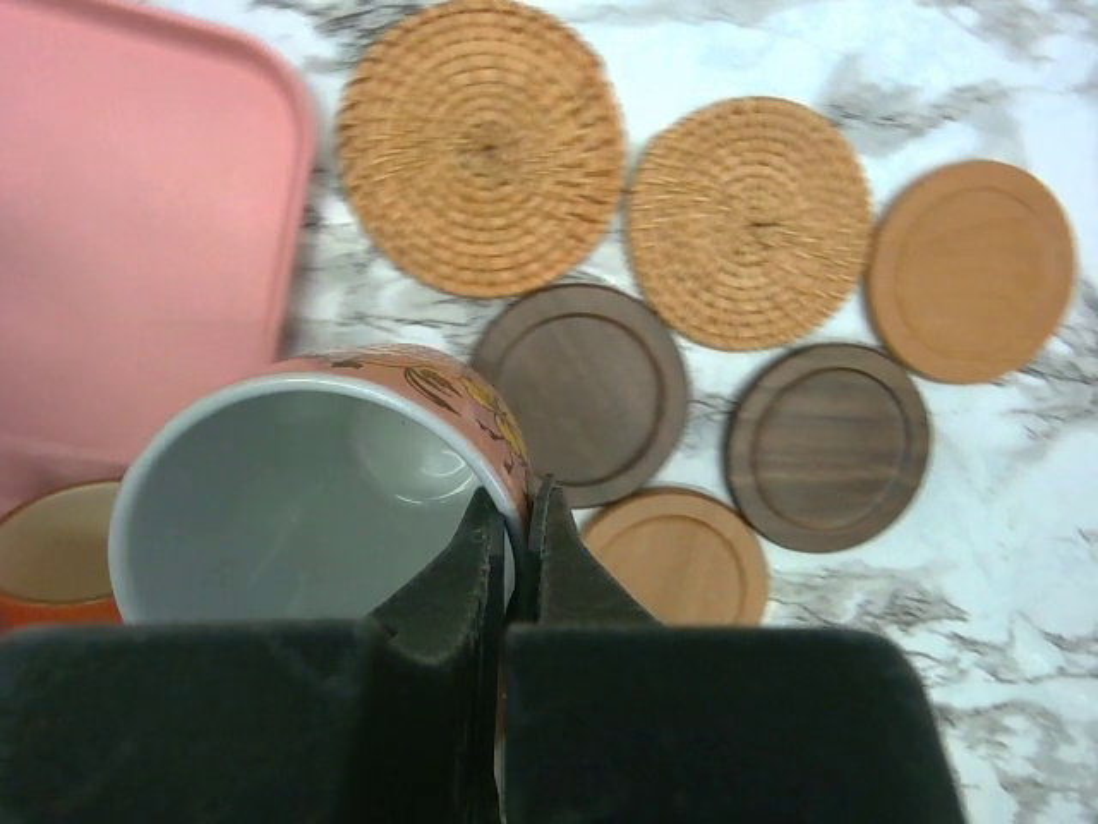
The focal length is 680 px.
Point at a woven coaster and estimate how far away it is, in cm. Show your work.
Position in the image: (482, 136)
Edge pixels: (340, 148), (623, 148)
Size in pixels = 623 - 340 = 283 px
Real size ~ 10.5 cm
Depth = focal length * real size / size in pixels = 680 * 10.5 / 283 = 25.2 cm
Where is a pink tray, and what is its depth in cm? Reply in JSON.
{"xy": [158, 136], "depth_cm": 24.2}
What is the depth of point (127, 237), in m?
0.247
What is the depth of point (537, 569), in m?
0.098
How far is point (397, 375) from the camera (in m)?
0.129
